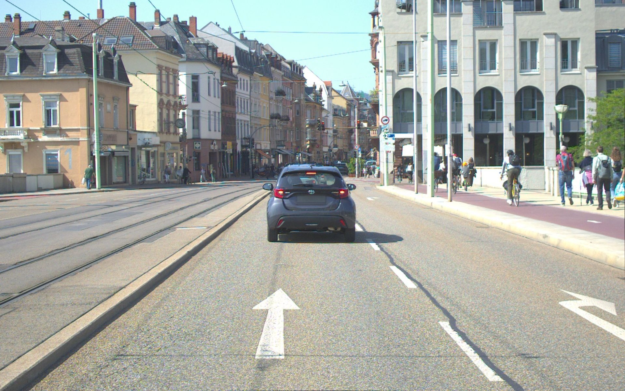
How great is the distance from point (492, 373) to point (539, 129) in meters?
72.0

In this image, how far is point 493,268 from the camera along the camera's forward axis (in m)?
16.6

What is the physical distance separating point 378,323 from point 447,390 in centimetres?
304

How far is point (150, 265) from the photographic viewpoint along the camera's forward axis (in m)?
15.9

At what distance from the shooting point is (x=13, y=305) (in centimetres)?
1146

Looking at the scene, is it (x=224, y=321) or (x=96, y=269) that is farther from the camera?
(x=96, y=269)

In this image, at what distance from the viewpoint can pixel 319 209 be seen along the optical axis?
829 inches

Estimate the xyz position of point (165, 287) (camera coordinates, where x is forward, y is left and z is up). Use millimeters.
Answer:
(13775, 1790, -1173)

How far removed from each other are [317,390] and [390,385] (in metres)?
0.56

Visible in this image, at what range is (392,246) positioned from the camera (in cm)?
2077

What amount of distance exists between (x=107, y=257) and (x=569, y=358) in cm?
1012

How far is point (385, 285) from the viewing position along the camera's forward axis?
14180mm

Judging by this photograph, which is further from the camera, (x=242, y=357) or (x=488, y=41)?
(x=488, y=41)

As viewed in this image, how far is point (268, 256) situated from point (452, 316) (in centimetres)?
727

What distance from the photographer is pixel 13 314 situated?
35.2 ft

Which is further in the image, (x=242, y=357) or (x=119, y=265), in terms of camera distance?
(x=119, y=265)

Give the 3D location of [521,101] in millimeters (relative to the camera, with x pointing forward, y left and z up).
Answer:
(78180, -14780, 6271)

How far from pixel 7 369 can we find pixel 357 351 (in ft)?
9.36

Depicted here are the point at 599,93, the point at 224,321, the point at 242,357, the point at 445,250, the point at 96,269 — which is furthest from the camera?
the point at 599,93

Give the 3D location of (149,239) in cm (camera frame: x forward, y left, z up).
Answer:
(2159, 311, -93)

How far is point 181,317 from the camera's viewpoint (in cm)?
1110

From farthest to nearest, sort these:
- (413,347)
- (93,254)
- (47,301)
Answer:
(93,254)
(47,301)
(413,347)

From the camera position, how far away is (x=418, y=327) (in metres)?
10.5
